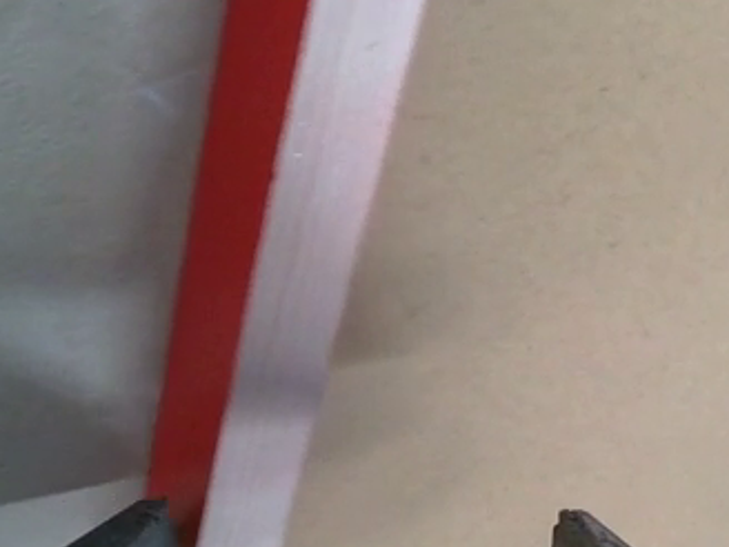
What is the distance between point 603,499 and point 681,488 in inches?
1.46

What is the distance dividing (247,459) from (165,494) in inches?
0.71

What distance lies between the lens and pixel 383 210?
150mm

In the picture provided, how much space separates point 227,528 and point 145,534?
0.029m

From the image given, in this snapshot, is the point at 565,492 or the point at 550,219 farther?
the point at 565,492

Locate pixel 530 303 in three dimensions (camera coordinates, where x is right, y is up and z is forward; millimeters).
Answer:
(32, -6, 184)

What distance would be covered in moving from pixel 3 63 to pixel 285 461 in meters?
0.072

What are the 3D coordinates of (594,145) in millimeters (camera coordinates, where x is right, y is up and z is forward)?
(41, 22, 170)

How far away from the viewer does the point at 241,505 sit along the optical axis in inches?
5.96

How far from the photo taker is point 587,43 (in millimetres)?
157

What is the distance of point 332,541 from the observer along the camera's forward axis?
187 millimetres

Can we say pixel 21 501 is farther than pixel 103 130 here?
Yes

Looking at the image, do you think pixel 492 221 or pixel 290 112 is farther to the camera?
pixel 492 221

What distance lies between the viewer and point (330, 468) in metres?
0.176

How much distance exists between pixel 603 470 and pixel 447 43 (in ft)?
0.439

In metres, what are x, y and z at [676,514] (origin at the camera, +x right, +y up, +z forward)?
(0.093, -0.071, 0.273)

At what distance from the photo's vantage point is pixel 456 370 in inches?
7.16

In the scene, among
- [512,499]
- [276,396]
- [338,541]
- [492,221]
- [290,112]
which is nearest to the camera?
[290,112]

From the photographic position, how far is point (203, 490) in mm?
147

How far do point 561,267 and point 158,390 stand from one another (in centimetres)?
8.0

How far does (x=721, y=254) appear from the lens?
0.699 feet

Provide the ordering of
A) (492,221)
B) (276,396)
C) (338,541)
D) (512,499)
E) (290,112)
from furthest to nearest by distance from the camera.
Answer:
1. (512,499)
2. (338,541)
3. (492,221)
4. (276,396)
5. (290,112)

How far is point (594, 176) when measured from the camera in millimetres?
175
